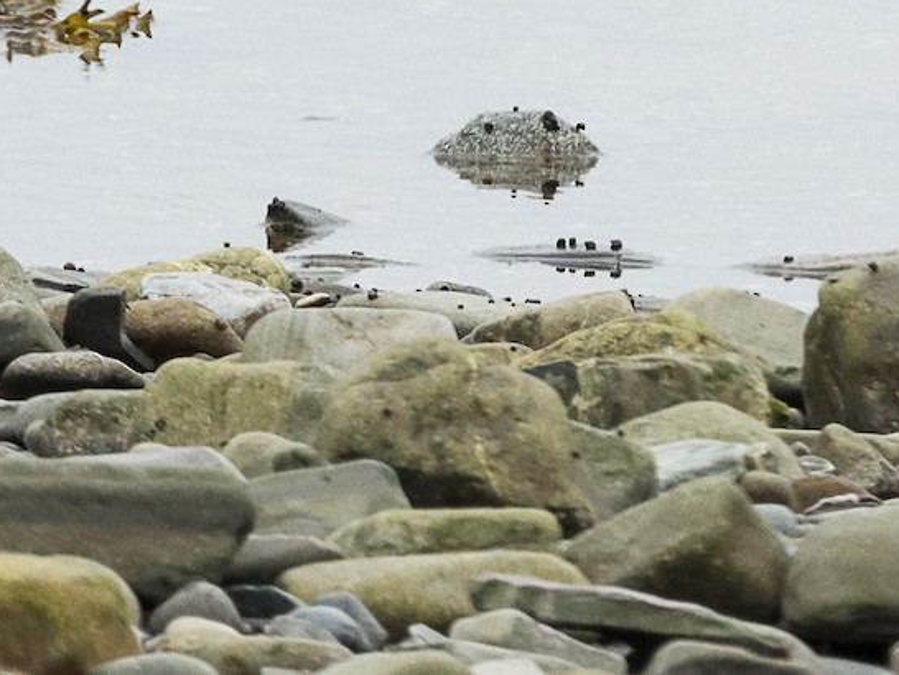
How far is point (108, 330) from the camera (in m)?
15.187
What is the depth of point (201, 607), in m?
10.453
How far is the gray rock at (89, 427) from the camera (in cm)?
1292.2
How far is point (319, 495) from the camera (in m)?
11.672
